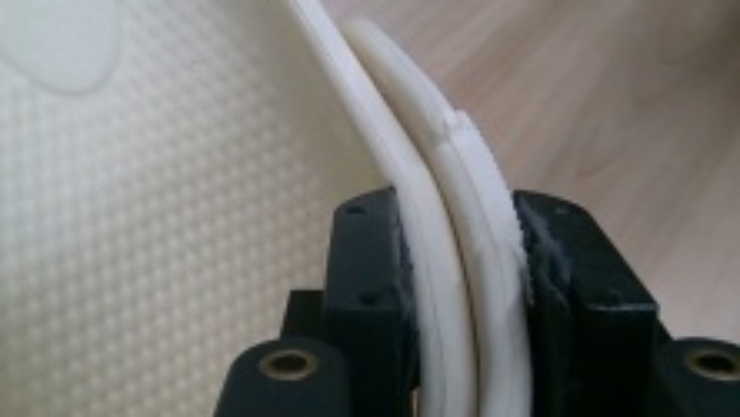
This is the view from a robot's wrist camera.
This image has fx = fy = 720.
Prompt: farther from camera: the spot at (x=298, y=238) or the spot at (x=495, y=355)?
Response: the spot at (x=298, y=238)

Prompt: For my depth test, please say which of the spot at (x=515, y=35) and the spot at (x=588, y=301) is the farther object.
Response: the spot at (x=515, y=35)

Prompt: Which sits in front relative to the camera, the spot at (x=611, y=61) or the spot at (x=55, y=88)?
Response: the spot at (x=55, y=88)

